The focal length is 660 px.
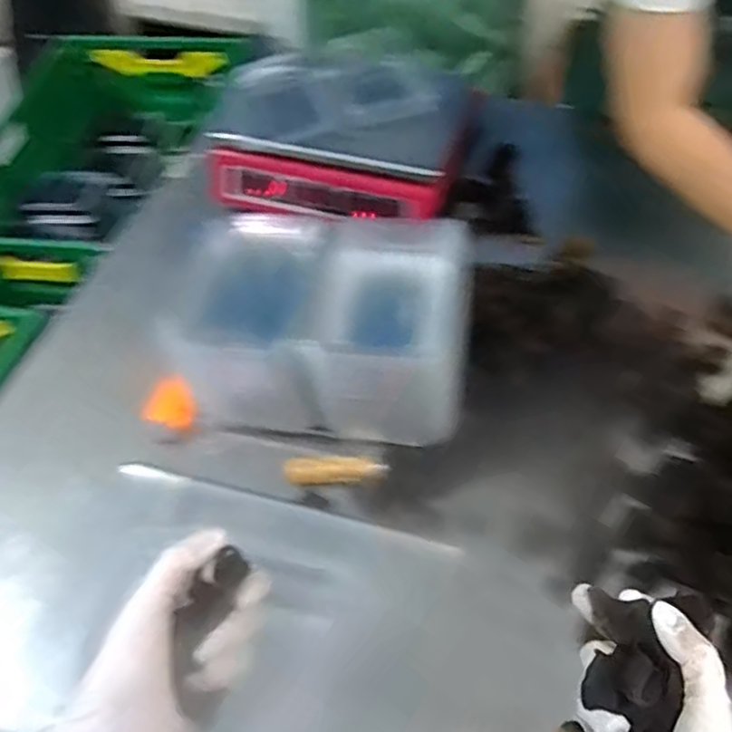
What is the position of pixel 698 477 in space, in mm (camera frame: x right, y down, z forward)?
(330, 111, 653)

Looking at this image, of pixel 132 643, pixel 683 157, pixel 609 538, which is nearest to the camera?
pixel 132 643

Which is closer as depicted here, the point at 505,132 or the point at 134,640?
the point at 134,640

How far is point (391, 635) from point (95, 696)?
23.7 centimetres

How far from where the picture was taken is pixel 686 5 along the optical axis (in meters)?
0.679

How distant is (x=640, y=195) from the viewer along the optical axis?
40.07 inches

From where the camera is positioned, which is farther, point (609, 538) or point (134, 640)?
point (609, 538)

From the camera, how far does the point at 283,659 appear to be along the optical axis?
481 mm

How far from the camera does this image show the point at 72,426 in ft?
2.313

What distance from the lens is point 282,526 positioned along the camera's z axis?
20.74 inches

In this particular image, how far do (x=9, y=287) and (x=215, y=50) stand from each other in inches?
23.74

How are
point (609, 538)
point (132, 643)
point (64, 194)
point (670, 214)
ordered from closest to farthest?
point (132, 643)
point (609, 538)
point (670, 214)
point (64, 194)

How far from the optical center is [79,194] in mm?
1142

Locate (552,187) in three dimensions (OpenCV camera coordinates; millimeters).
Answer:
(297, -284, 1051)

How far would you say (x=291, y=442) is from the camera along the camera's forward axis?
0.654m

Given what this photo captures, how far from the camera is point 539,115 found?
101.9 cm

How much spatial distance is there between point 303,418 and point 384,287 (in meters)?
0.152

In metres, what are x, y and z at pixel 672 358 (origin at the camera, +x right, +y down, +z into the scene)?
(0.332, -0.008, 0.715)

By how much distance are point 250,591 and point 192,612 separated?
1.31 inches

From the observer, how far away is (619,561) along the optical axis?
587 mm

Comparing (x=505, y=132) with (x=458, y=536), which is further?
(x=505, y=132)

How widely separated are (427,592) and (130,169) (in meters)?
1.078

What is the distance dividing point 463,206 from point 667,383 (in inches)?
14.87
